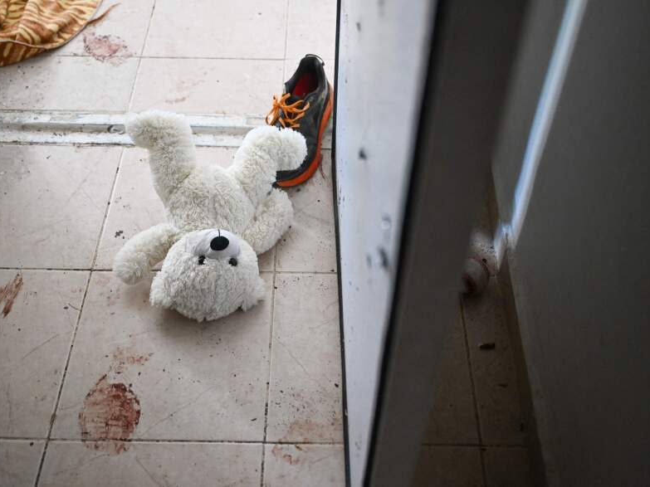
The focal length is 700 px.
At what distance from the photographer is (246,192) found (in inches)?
58.3

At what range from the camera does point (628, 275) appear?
3.00ft

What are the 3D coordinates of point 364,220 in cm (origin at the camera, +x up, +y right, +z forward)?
(3, 5, 82)

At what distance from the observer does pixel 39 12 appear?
2.01 m

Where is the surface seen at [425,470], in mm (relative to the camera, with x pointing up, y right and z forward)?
(-401, 177, 1227)

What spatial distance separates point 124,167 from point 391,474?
3.90 feet

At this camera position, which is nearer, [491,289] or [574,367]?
[574,367]

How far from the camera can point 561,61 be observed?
45.4 inches

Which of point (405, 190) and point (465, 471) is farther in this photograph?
point (465, 471)

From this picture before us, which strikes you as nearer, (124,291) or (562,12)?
(562,12)

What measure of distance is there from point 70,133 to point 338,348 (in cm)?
91

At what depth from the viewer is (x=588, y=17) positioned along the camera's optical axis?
104 cm

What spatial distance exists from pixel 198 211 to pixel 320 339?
1.18ft

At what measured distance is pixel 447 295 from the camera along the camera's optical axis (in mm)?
532

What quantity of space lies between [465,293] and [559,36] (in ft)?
1.78

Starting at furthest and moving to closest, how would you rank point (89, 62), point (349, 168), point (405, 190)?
point (89, 62) > point (349, 168) > point (405, 190)

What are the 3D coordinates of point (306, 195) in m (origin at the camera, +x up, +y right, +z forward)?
(0.11, -0.04, 1.66)

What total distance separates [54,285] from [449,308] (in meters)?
1.15

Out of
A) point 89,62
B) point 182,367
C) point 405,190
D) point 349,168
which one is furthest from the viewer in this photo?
point 89,62

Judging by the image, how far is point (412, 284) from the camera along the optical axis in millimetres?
520

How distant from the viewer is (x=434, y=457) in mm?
1241

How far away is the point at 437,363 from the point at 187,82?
1.49m

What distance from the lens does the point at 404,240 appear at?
20.3 inches
